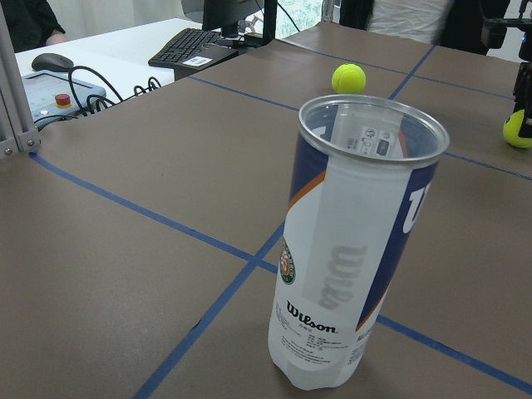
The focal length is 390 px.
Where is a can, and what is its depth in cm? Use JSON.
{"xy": [371, 183], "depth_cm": 18.1}
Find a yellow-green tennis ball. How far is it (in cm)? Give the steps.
Location: (512, 125)
Opposite edges: (511, 115), (520, 147)
Size in pixels = √((520 − 511)² + (147 − 115)²) = 33 px
Real size ≈ 6.1 cm
Distance from the camera = focal length × real size / size in pixels = 390 × 6.1 / 33 = 72.1 cm
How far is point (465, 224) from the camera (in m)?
0.492
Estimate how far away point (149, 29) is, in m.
1.492
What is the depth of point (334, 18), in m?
1.512
